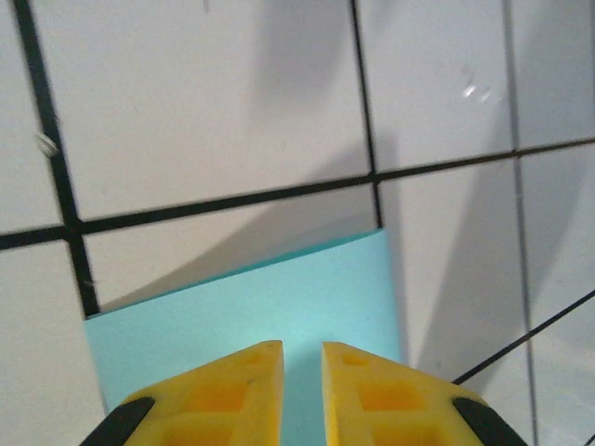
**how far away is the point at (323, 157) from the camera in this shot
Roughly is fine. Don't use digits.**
One hundred twenty-seven millimetres.

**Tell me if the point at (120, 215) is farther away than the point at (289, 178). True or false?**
False.

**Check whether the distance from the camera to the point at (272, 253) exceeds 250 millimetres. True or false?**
False.

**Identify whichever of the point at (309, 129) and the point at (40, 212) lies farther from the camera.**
The point at (309, 129).

